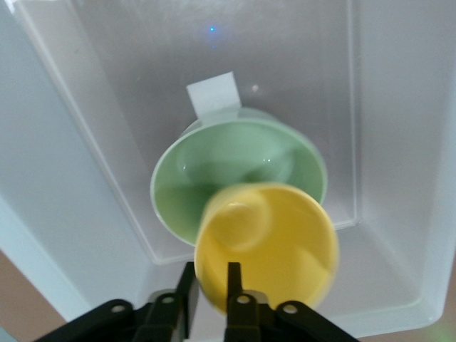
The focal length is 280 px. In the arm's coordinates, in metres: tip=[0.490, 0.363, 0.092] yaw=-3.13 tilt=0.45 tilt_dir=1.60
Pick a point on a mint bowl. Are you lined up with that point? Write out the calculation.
Mint bowl: pixel (214, 175)
Going straight down, the gripper lands at: (213, 253)
Gap right in the image ≈ -0.001 m
Gap up in the image ≈ 0.018 m
Image right, in the arm's axes = (cos(yaw), sin(yaw)) = (cos(-3.13), sin(-3.13)) = (-1.000, -0.012)
Image up, in the arm's axes = (-sin(yaw), cos(yaw)) = (0.012, -1.000)
Move = gap right * image right + gap up * image up = -0.001 * (-1.000, -0.012) + 0.018 * (0.012, -1.000) = (0.001, -0.018) m
Target = tip + move = (0.490, 0.363) + (0.001, -0.018) = (0.491, 0.345) m
Length of the move = sqrt(0.001^2 + (-0.018)^2) = 0.018 m
Lined up (within 0.02 m)? 0.018 < 0.02, so yes
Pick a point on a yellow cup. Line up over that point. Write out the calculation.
Yellow cup: pixel (267, 245)
Going straight down, the gripper lands at: (213, 253)
Gap right in the image ≈ 0.037 m
Gap up in the image ≈ -0.003 m
Image right, in the arm's axes = (cos(yaw), sin(yaw)) = (cos(-3.13), sin(-3.13)) = (-1.000, -0.012)
Image up, in the arm's axes = (-sin(yaw), cos(yaw)) = (0.012, -1.000)
Move = gap right * image right + gap up * image up = 0.037 * (-1.000, -0.012) + (-0.003) * (0.012, -1.000) = (-0.037, 0.003) m
Target = tip + move = (0.490, 0.363) + (-0.037, 0.003) = (0.453, 0.366) m
Length of the move = sqrt((-0.037)^2 + 0.003^2) = 0.037 m
Lined up already (within 0.02 m)? 0.037 >= 0.02, so no
